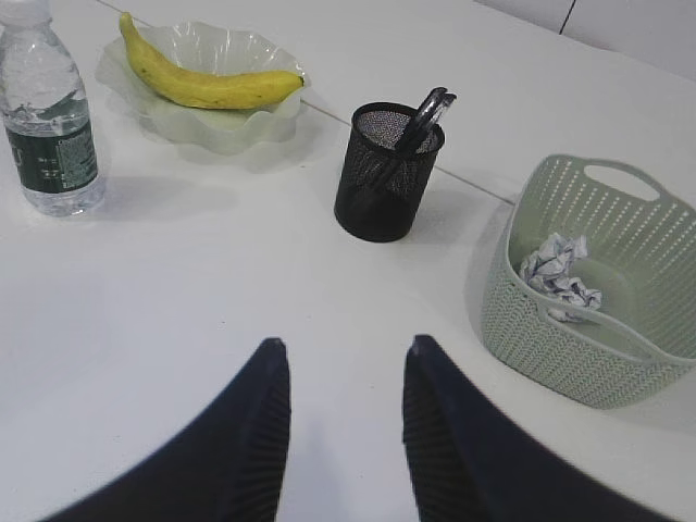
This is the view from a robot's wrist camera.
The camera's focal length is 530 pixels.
Only counting the approach direction, the sage-green perforated plastic basket at (610, 359) is forward of the fingertip plane by 19 centimetres.
Aiming the end effector at the sage-green perforated plastic basket at (610, 359) requires, in the camera image, a move down.
The left/right displacement of the sage-green perforated plastic basket at (610, 359) relative to the tool tip is 18 centimetres to the right.
